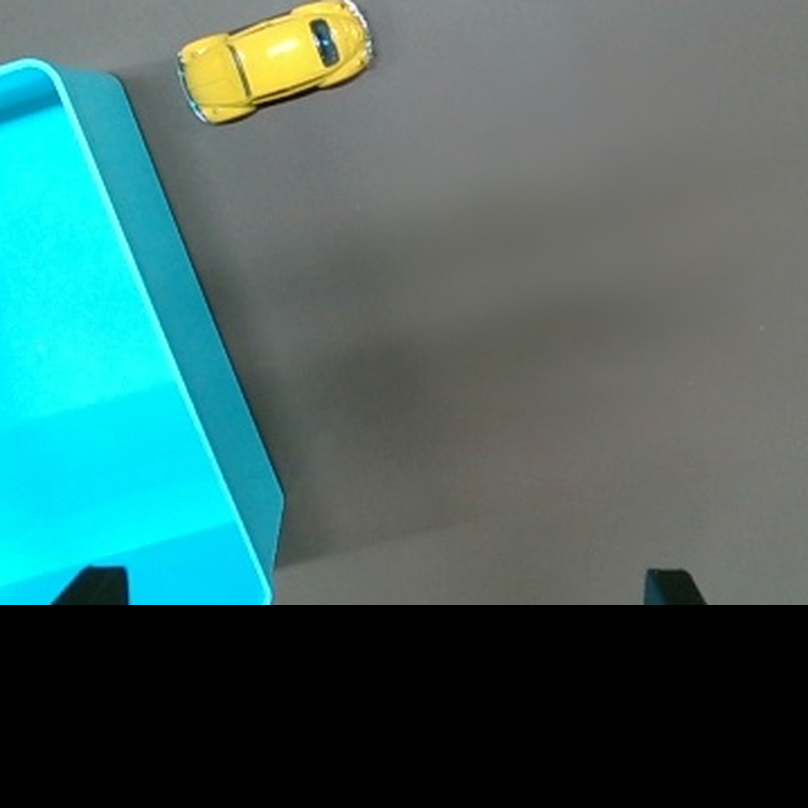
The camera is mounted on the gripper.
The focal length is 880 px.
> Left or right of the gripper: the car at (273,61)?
Pretty sure it's left.
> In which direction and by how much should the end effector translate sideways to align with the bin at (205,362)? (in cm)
Around 12.9 centimetres to the left.
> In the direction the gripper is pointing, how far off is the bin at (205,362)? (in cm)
Around 33.8 centimetres to go.
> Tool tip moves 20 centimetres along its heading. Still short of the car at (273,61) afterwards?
Yes
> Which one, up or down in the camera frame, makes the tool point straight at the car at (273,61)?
It has to go up to point at the car at (273,61).
